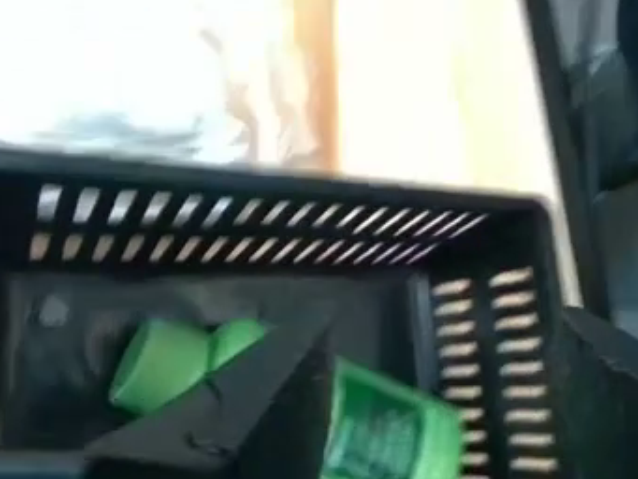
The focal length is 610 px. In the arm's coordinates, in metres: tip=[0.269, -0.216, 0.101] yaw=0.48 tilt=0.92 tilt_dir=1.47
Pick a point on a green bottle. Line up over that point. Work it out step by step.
Green bottle: at (348, 436)
Where the gripper would land: (249, 391)
Offset right in the picture: about 0.019 m
Offset up in the picture: about -0.013 m
Picture right, in the arm's axes = (cos(yaw), sin(yaw)) = (cos(0.48), sin(0.48)) = (0.887, 0.462)
Picture up, in the arm's axes = (-sin(yaw), cos(yaw)) = (-0.462, 0.887)
Move = offset right * picture right + offset up * picture up = 0.019 * (0.887, 0.462) + (-0.013) * (-0.462, 0.887) = (0.023, -0.003) m
Goal = tip + move = (0.269, -0.216) + (0.023, -0.003) = (0.292, -0.219) m
Length of the move = sqrt(0.023^2 + (-0.003)^2) = 0.023 m
Already lined up (within 0.02 m)? 0.023 >= 0.02, so no
